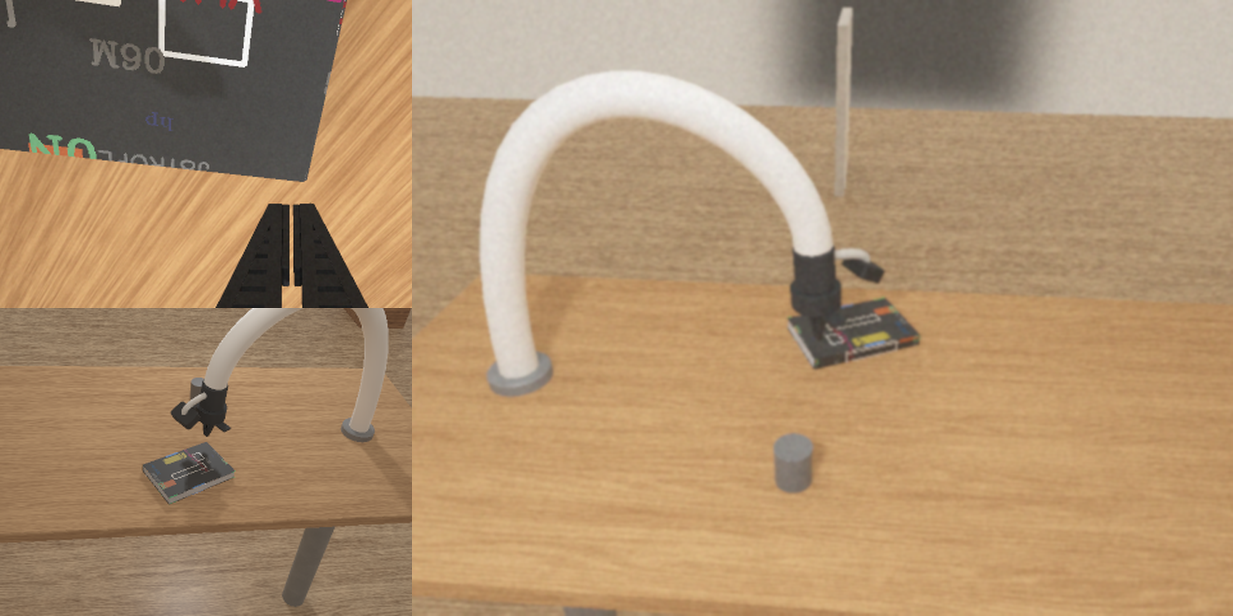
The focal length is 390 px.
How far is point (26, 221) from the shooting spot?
19.4 cm

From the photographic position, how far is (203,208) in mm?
178

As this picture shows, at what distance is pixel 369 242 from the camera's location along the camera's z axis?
176mm

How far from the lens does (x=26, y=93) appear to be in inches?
5.32

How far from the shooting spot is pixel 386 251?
0.177 m

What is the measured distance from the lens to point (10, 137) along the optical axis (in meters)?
0.145
